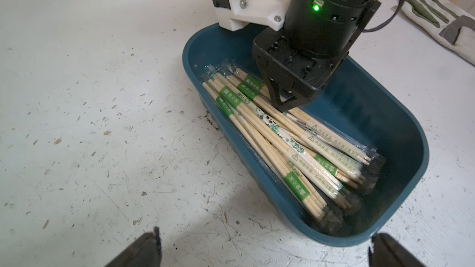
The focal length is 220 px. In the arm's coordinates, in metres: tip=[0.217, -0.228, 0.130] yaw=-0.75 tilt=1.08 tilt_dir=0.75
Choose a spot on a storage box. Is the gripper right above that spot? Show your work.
Storage box: pixel (394, 129)
Spot straight below the gripper: (248, 263)
Error right in the picture ≈ 0.151 m
Error up in the picture ≈ 0.114 m
Picture right, in the arm's axes = (cos(yaw), sin(yaw)) = (cos(-0.75), sin(-0.75)) = (0.732, -0.682)
Picture up, in the arm's axes = (-sin(yaw), cos(yaw)) = (0.682, 0.732)
Move = error right × picture right + error up × picture up = 0.151 × (0.732, -0.682) + 0.114 × (0.682, 0.732) = (0.188, -0.020) m
New position = tip + move = (0.217, -0.228) + (0.188, -0.020) = (0.405, -0.248) m
Distance to move = √(0.188² + (-0.020)²) = 0.189 m
Lined up (within 0.02 m)? 0.189 ≥ 0.02, so no
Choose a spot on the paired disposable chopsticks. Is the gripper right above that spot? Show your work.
Paired disposable chopsticks: pixel (279, 142)
Spot straight below the gripper: (248, 263)
Error right in the picture ≈ 0.029 m
Error up in the picture ≈ 0.109 m
Picture right, in the arm's axes = (cos(yaw), sin(yaw)) = (cos(-0.75), sin(-0.75)) = (0.732, -0.682)
Picture up, in the arm's axes = (-sin(yaw), cos(yaw)) = (0.682, 0.732)
Move = error right × picture right + error up × picture up = 0.029 × (0.732, -0.682) + 0.109 × (0.682, 0.732) = (0.096, 0.060) m
New position = tip + move = (0.217, -0.228) + (0.096, 0.060) = (0.313, -0.168) m
Distance to move = √(0.096² + 0.060²) = 0.113 m
Lined up (within 0.02 m)? 0.113 ≥ 0.02, so no
